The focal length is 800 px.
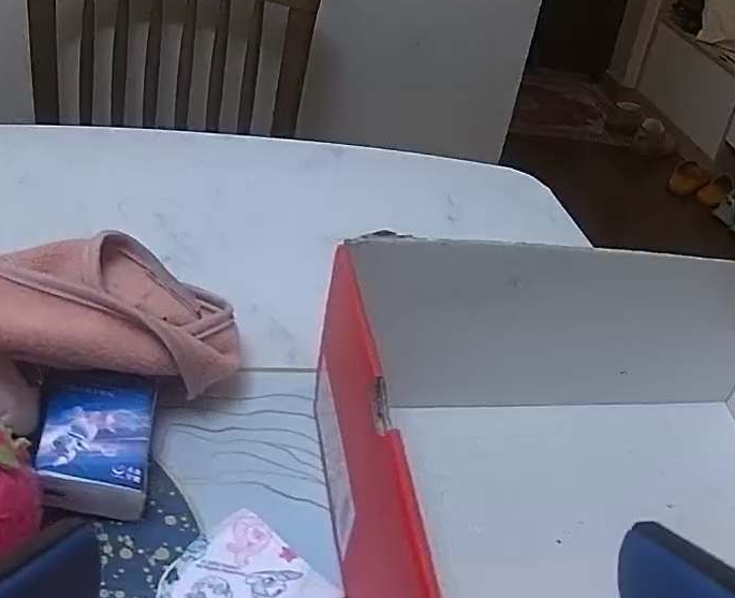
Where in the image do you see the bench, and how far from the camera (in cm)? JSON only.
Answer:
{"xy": [62, 191], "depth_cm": 58.2}

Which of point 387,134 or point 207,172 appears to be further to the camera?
point 387,134

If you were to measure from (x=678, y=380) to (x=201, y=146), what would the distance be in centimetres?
42.8

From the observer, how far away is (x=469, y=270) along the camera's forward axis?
0.395 meters

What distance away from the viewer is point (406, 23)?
4.397 ft

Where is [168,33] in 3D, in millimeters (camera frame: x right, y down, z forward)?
(-320, -432, 1224)

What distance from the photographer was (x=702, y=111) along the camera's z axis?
2.646 metres

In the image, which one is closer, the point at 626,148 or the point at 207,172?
the point at 207,172

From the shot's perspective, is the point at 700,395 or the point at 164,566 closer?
the point at 164,566

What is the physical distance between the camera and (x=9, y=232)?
0.529m

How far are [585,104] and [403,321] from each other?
2730 mm

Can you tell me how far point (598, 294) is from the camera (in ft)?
1.351

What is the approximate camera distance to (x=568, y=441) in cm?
44.2

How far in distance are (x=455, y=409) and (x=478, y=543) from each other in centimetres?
9.2

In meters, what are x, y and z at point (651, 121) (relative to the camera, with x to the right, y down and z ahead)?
(1.015, -0.643, 2.703)

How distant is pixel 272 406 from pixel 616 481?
197 millimetres

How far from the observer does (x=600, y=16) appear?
3.001 metres

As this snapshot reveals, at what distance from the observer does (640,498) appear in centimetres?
41.5
